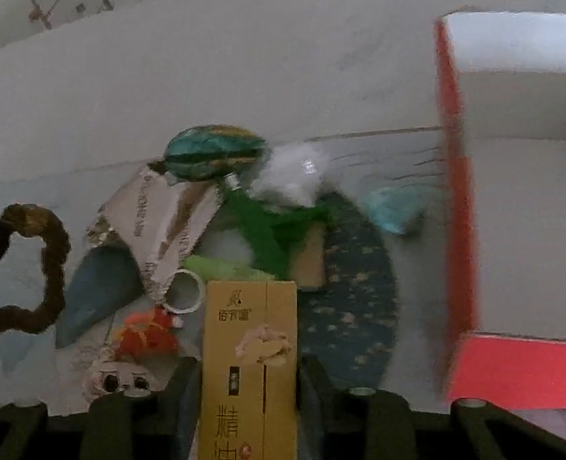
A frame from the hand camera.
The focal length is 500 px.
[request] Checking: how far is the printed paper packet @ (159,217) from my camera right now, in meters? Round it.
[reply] 0.34
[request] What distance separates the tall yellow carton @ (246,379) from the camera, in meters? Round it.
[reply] 0.14
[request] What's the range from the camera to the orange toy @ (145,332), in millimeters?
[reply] 300
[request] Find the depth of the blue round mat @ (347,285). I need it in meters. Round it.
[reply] 0.32
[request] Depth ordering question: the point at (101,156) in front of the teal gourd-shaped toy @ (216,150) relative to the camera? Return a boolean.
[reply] false
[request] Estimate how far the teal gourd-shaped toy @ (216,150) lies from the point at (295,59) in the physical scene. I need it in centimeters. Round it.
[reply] 16
